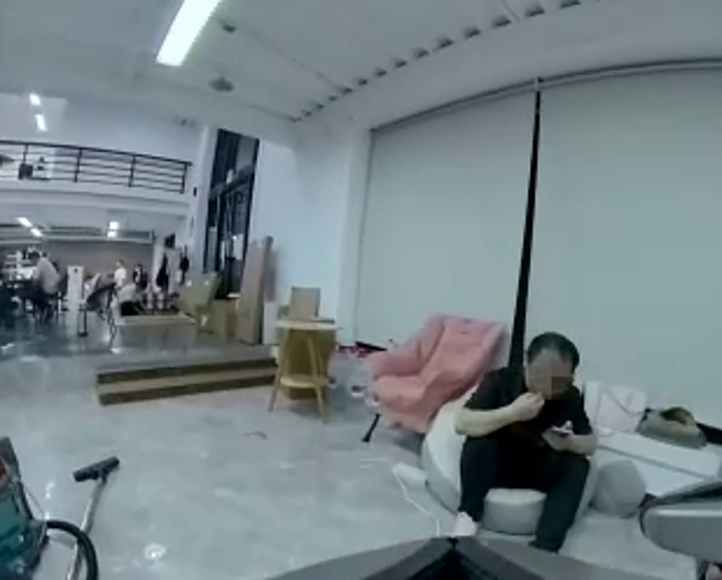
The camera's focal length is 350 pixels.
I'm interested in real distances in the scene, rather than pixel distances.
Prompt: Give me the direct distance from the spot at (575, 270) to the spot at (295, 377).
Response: My estimate is 7.1 feet.

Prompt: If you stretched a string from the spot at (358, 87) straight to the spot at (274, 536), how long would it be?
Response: It comes to 11.6 feet.

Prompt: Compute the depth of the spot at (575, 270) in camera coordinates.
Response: Its depth is about 6.2 feet.

